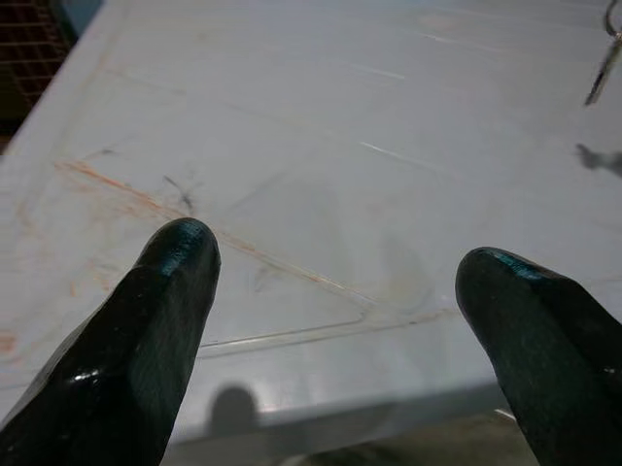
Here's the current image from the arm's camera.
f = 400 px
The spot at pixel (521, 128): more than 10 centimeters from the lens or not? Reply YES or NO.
YES
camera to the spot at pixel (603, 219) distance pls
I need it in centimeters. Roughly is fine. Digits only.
22
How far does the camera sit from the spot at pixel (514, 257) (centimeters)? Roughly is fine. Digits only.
9
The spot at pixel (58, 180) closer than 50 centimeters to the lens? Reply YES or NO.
YES
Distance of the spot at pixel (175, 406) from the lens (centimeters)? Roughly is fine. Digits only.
8
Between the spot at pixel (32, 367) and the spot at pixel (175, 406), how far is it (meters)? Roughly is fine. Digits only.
0.13
